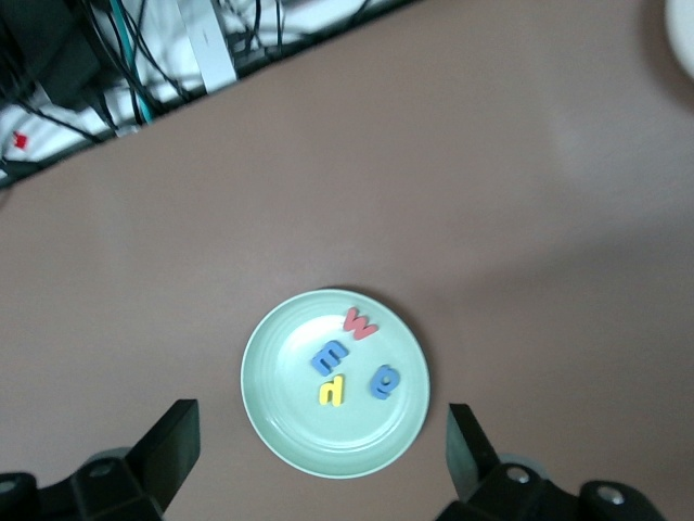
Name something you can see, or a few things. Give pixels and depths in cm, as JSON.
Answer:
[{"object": "metal rail", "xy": [208, 43], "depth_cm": 46.7}, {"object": "round blue letter", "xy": [385, 380], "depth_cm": 45.0}, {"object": "green plate", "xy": [294, 424], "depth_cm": 46.6}]

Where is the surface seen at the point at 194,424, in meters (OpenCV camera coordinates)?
(-0.055, 0.056, 0.147)

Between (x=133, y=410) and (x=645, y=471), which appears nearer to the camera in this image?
(x=645, y=471)

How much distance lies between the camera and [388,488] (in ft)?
1.502

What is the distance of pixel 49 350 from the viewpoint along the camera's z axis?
20.63 inches

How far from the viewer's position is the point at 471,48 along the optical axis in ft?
1.410

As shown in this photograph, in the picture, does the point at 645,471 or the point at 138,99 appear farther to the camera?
the point at 138,99

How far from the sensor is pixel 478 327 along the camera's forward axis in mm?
436

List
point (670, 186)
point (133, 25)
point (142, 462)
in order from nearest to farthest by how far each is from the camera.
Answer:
point (142, 462) < point (670, 186) < point (133, 25)

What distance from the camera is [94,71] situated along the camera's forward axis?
1.538ft

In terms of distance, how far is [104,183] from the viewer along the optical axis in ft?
1.656

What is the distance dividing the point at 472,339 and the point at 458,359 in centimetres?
2.6

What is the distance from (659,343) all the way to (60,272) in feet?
2.220

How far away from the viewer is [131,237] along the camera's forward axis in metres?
0.500

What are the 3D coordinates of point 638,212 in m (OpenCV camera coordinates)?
(0.282, -0.052, 0.408)

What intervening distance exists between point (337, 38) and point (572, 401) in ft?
1.486

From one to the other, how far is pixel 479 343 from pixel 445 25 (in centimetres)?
33.2

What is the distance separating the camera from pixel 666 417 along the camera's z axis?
40.9 centimetres
